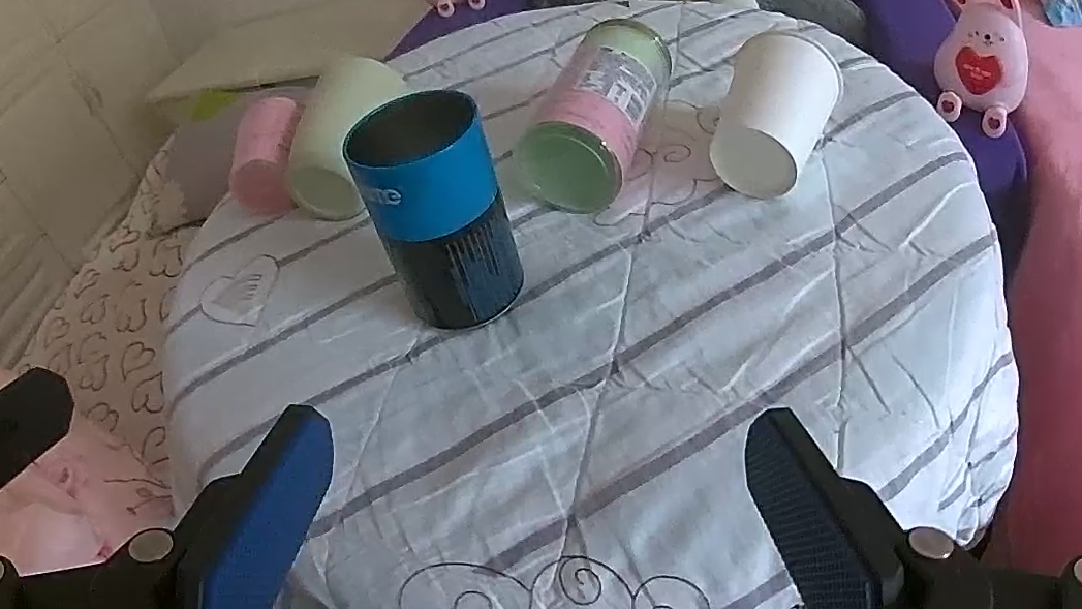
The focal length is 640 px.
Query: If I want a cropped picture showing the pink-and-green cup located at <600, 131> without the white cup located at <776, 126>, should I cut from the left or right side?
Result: Right
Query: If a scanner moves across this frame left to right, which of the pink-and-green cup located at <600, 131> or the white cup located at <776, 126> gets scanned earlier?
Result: The pink-and-green cup
